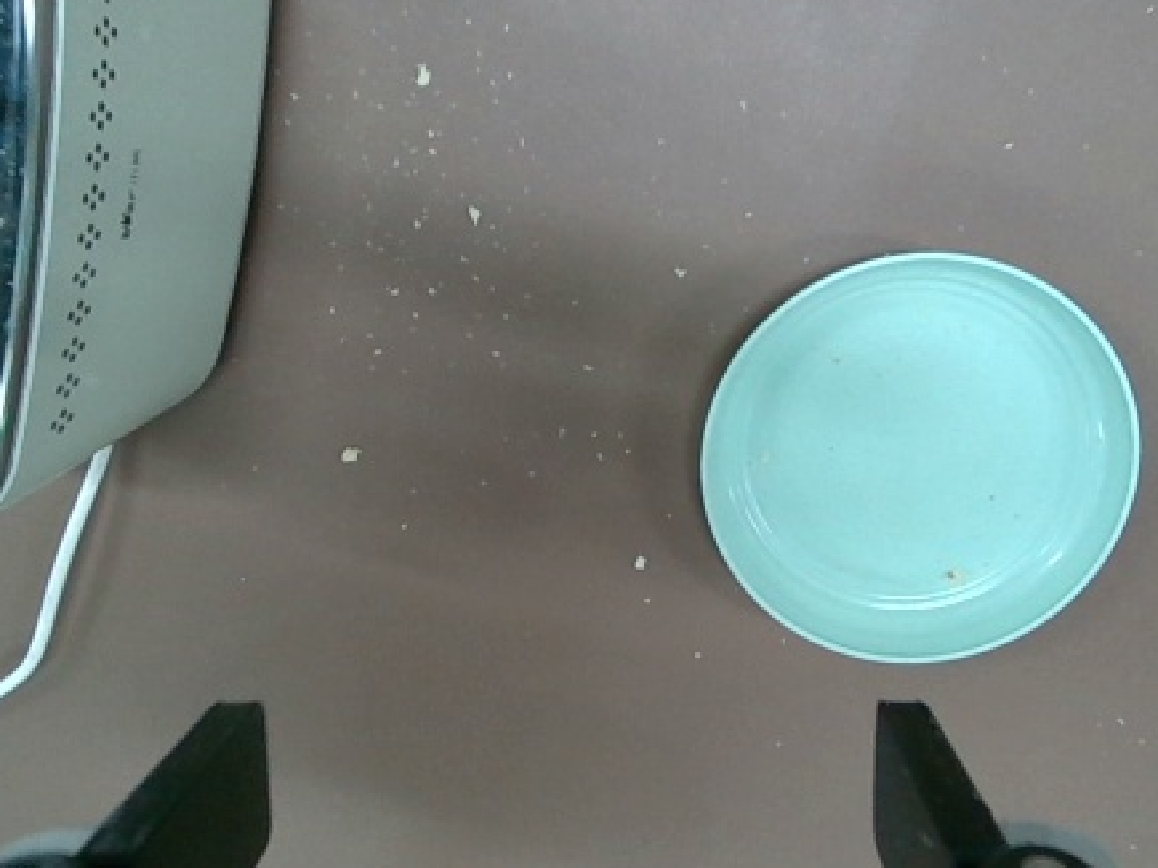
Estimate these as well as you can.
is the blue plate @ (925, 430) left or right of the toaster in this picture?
right
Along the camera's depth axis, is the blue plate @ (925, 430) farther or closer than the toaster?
farther
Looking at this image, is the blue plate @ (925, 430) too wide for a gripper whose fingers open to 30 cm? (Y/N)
N
